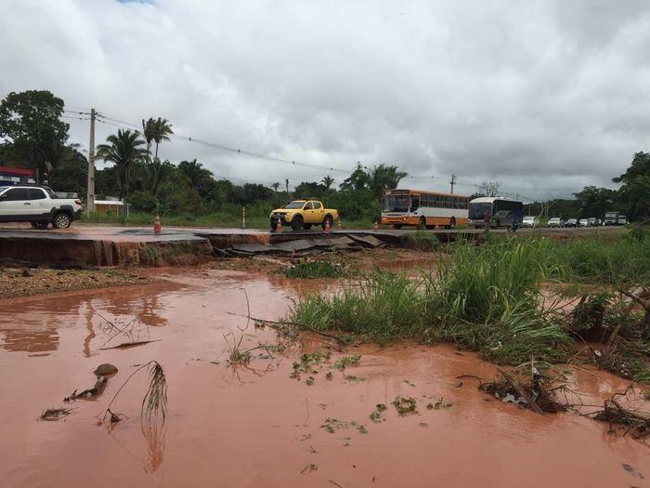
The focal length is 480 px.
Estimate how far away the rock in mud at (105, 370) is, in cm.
437.5
